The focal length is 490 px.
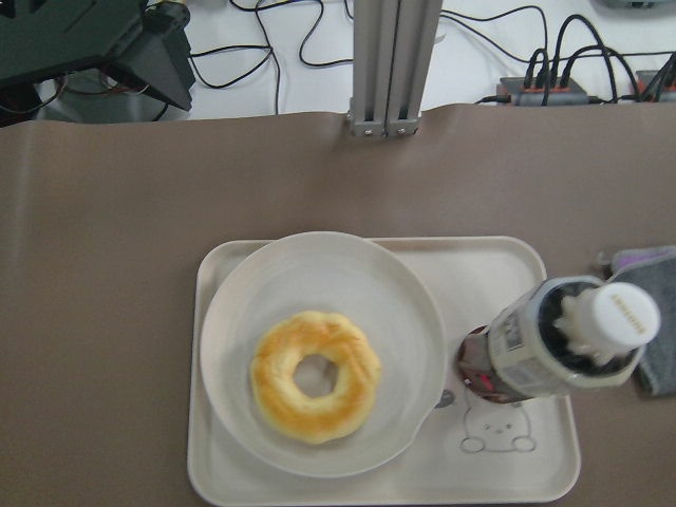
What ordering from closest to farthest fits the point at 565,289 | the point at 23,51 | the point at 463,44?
the point at 565,289 → the point at 23,51 → the point at 463,44

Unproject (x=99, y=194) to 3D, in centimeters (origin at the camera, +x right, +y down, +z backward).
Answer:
(-23.1, -6.0, -47.6)

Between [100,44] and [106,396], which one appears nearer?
[106,396]

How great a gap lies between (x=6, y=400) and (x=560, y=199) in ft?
1.737

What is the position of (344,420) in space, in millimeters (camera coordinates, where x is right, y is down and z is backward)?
(5, 130, -388)

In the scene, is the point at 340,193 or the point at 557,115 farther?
the point at 557,115

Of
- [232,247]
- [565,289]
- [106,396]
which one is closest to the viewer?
[565,289]

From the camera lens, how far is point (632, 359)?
0.921ft

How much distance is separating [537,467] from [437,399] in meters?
0.092

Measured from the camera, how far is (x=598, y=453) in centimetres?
39.5

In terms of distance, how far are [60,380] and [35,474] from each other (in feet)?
0.239

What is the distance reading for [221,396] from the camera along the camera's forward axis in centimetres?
39.1

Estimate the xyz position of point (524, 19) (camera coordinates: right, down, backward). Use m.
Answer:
(0.267, -0.341, -0.705)

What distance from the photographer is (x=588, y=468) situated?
393 mm

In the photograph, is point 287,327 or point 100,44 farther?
point 100,44

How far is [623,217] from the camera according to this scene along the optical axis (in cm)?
47.8

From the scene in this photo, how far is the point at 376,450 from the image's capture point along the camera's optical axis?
39.4 centimetres

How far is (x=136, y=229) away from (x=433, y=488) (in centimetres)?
34.5

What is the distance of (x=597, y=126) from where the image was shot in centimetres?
51.7

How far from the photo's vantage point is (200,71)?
65.8 cm

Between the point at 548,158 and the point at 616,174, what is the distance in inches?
2.70

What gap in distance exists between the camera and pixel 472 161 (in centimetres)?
49.7

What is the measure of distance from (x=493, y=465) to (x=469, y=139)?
30.9cm
